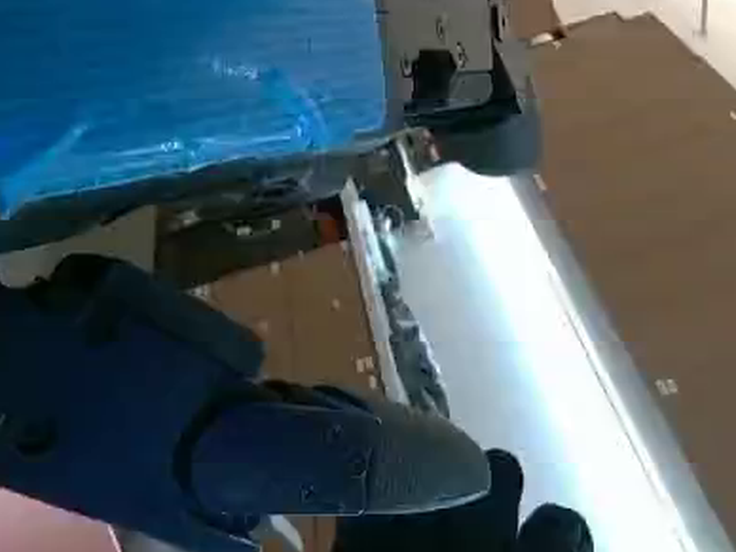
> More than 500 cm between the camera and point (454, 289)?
no
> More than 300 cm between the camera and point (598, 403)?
no
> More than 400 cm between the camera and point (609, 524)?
no
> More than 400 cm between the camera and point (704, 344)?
no
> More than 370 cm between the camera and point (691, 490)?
no
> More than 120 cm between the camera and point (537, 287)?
yes
